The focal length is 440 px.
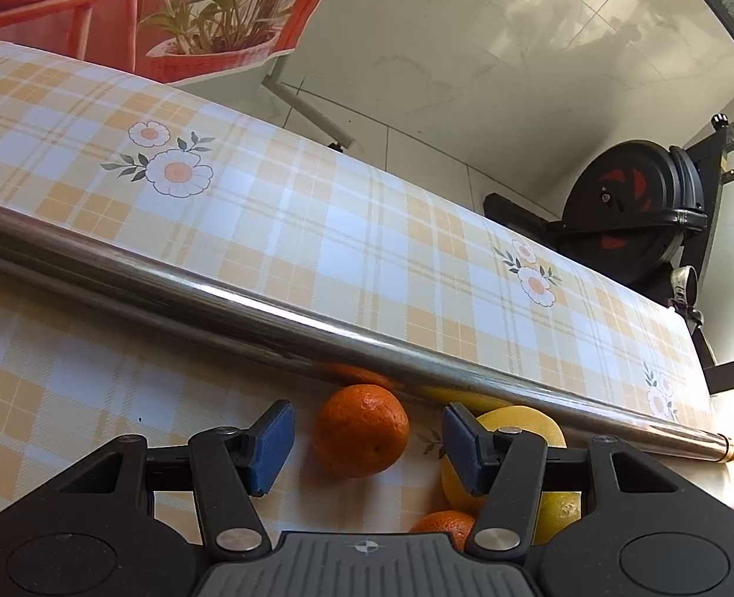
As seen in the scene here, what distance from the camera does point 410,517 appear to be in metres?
0.182

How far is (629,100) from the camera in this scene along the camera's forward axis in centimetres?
111.0

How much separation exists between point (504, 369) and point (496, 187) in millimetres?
1274

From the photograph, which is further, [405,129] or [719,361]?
[405,129]

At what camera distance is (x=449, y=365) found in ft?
0.660

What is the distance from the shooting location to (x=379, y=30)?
3.345ft

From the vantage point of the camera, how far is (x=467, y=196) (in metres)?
1.300

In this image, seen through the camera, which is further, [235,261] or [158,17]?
[158,17]

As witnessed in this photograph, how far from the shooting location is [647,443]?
0.860 feet

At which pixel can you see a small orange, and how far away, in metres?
(362, 430), 0.162 metres

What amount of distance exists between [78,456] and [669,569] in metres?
0.178

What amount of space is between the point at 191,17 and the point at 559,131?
3.699ft

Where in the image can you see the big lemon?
[524,422]

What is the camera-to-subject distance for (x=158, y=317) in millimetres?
163

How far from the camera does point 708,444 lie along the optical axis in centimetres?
29.8

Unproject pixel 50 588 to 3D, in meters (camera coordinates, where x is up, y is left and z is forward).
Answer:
(-0.039, 0.043, 0.038)

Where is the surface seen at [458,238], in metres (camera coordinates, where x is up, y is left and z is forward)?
(0.044, -0.067, 0.314)

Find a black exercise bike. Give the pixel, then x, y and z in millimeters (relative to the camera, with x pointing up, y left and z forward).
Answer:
(634,204), at (256, -719, 1005)

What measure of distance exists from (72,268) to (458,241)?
24.7 centimetres

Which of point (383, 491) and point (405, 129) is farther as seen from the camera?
point (405, 129)

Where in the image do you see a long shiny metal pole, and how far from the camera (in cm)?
[259,321], 17.2 cm
